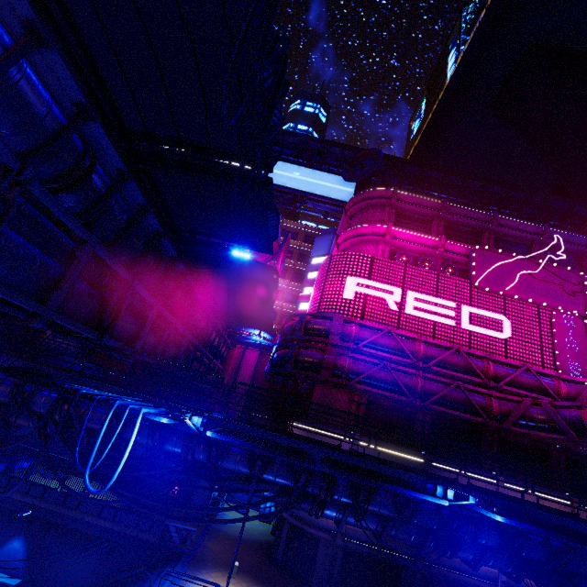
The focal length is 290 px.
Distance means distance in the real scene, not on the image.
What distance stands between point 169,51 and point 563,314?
104 ft

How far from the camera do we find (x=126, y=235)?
31.5ft

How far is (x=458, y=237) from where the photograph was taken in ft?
96.6

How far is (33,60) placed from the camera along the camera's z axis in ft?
20.2

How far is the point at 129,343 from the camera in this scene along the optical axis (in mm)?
12031

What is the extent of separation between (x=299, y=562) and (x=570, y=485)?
20.2 meters

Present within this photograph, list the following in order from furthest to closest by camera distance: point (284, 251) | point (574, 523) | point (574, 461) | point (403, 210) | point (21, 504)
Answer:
point (284, 251) → point (403, 210) → point (574, 461) → point (21, 504) → point (574, 523)

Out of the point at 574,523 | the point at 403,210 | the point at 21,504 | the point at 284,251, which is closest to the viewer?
the point at 574,523

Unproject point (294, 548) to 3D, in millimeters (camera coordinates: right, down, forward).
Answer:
(95, 17506, 20188)

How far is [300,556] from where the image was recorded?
64.4 feet

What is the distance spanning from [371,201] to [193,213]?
23.7 metres

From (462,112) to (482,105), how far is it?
10.2 feet

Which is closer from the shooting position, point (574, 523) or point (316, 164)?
point (574, 523)

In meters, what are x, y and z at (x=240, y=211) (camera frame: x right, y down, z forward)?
(-1.77, -2.76, 9.85)

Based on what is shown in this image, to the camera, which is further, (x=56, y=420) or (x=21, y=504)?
(x=21, y=504)

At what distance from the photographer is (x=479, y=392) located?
2073 centimetres

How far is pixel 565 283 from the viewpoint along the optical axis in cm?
2562

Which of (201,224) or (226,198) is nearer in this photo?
(226,198)

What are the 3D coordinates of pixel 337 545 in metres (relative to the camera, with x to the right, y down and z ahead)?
(2.76, 15.63, 18.22)

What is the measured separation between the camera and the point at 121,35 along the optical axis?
570 centimetres

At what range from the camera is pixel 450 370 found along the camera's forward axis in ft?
70.1

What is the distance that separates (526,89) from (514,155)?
1417 centimetres

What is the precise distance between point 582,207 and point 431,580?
4389 cm
